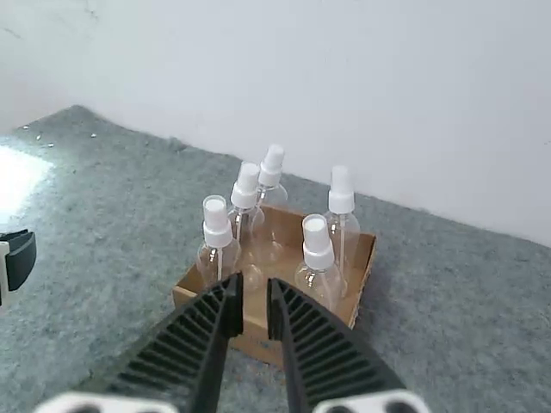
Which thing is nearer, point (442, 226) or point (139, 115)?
point (442, 226)

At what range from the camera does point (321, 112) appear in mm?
581

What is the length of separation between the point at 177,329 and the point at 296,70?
511 mm

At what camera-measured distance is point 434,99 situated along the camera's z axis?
1.664 feet

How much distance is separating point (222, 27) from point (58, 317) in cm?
42.8

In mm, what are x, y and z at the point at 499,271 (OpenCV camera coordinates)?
(255, 76, 460)

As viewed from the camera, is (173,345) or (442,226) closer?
(173,345)

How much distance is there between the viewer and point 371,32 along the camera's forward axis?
48.3cm

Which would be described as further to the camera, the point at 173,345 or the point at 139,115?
the point at 139,115

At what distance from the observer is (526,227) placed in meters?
0.558

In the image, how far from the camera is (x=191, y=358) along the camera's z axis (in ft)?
0.295

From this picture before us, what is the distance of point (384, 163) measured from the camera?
59.0 centimetres

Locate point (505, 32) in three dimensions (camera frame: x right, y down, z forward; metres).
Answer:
(0.245, -0.193, 0.429)

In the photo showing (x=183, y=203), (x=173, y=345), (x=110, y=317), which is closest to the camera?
(x=173, y=345)

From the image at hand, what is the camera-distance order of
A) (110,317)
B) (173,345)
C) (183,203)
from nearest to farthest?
(173,345), (110,317), (183,203)

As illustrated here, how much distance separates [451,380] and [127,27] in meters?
0.664

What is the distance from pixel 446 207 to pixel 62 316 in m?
0.522

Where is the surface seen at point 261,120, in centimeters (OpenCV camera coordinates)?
(-3.6, -14.2, 63.0)

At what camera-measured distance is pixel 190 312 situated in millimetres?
107

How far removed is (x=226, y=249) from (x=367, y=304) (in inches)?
6.63

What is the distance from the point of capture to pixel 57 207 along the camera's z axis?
0.537 meters

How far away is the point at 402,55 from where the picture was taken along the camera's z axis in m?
0.488

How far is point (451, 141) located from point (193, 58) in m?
0.405
